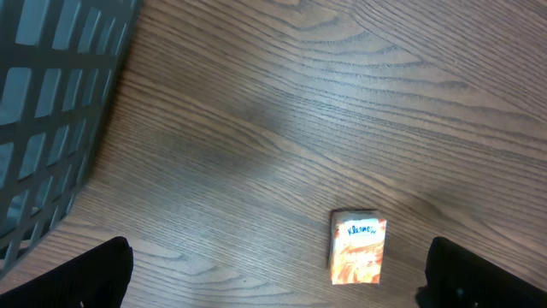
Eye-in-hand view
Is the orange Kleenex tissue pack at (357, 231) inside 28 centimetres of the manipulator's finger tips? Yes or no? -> yes
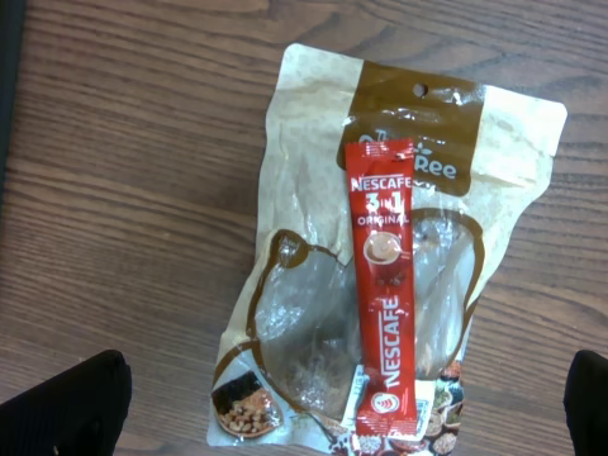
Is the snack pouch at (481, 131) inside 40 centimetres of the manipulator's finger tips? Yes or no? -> yes
